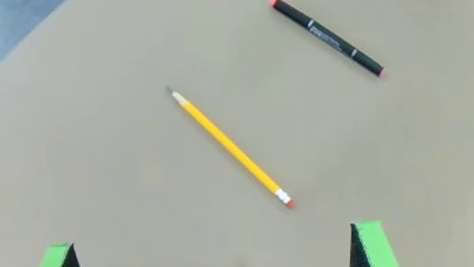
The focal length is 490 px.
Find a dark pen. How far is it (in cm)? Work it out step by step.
Position in the image: (327, 36)
Opposite edges: (273, 0), (382, 73)
Size in the image = √((382 − 273)² + (73 − 0)²) = 131 px
Actual size ≈ 13.2 cm
Depth = focal length × actual size / size in the image = 490 × 13.2 / 131 = 49.4 cm
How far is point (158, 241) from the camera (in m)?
0.42
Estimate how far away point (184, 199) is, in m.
0.43
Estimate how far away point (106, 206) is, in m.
0.43
